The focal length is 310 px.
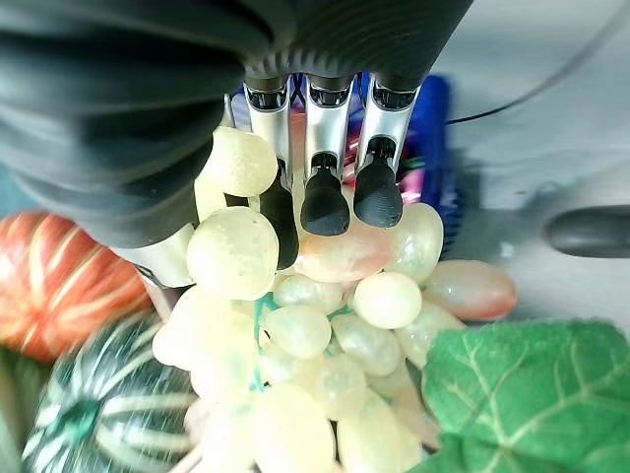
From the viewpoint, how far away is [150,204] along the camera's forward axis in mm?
63

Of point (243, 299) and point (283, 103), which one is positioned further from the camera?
point (283, 103)

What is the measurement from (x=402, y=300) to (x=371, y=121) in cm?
6.7

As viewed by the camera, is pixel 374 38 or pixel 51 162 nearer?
pixel 51 162

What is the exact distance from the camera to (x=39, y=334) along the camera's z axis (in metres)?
0.41

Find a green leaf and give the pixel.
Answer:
[532, 395]

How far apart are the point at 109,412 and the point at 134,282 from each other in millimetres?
177

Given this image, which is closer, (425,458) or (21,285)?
(425,458)

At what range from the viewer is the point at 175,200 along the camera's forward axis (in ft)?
0.22

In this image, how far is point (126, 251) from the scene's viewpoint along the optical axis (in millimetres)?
77

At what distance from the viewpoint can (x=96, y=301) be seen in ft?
1.38

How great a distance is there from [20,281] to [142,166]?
1.531 feet

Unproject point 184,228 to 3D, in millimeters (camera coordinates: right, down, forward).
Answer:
(-29, -6, 80)

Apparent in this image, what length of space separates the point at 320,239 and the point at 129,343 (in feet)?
1.11

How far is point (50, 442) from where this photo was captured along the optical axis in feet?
1.11

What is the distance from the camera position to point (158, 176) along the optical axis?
0.06 metres

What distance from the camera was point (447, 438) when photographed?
9.5cm

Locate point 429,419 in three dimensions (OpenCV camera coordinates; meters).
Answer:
(0.046, 0.059, 0.110)
